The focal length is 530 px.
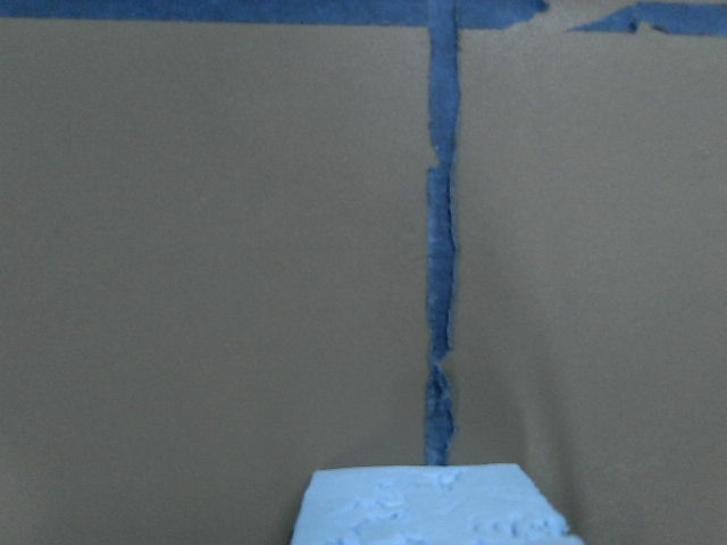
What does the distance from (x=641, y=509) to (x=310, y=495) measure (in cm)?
10.4

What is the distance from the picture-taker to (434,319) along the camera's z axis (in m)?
0.161

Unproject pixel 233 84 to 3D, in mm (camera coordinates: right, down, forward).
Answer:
(-40, -57, 160)

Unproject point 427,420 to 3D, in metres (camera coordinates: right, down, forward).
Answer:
(0.019, 0.046, 0.161)

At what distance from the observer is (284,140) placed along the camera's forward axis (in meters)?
0.160

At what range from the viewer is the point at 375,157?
16.1cm

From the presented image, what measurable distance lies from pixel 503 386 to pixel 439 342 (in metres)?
0.024

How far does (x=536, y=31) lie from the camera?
0.535 ft

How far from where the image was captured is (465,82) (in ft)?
0.532

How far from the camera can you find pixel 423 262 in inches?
6.35

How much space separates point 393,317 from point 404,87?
0.071m

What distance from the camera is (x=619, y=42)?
0.538ft

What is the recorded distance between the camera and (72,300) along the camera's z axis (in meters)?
0.158

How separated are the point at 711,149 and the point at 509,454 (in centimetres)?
11.5

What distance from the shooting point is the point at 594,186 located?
0.535 feet

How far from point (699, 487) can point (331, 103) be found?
0.543ft

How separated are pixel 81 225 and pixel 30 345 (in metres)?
0.039

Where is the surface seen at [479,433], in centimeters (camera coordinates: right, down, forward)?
(3.5, 5.0, 16.1)
